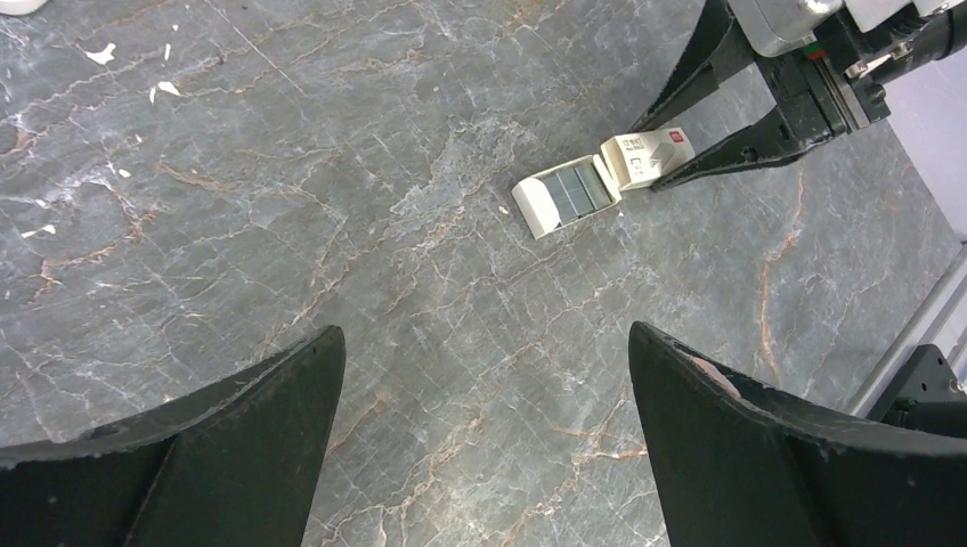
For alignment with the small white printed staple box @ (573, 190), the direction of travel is right.
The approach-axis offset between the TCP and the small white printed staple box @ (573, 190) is 4.8in.
